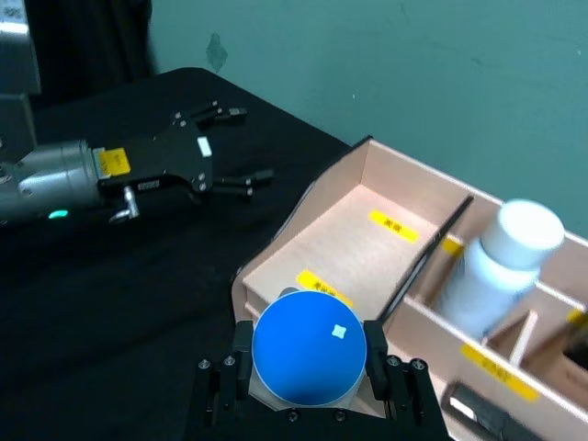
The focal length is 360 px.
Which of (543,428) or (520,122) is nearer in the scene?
(543,428)

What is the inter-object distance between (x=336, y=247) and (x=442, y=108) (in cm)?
26.2

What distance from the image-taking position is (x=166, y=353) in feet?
1.085

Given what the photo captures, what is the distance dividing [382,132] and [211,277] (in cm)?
32.9

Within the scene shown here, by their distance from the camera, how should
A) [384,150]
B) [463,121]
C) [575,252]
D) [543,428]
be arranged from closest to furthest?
[543,428] < [575,252] < [384,150] < [463,121]

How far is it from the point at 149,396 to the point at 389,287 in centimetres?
22.2

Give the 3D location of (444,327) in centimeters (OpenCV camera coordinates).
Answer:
(10.5, 7.4, 24.8)

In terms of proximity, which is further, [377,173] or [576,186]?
[576,186]

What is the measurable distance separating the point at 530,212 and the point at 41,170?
0.331 metres

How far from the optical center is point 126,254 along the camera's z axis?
41.1cm

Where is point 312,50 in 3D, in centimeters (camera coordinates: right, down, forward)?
(3.2, -26.1, 55.3)

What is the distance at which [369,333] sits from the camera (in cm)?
15.1

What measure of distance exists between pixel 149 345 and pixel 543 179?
461 mm

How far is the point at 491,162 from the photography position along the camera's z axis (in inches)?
17.61

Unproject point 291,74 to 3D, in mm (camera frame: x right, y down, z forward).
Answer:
(0, -246, 609)

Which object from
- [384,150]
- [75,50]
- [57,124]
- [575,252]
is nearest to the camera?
[575,252]

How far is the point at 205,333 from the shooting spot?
34.7cm

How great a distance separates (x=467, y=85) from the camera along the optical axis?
42.2 cm

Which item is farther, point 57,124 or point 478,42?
point 57,124

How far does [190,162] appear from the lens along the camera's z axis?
0.320 meters

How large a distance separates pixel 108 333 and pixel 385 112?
443 millimetres

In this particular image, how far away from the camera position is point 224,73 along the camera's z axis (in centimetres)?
73.5

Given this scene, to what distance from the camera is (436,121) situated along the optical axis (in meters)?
0.471
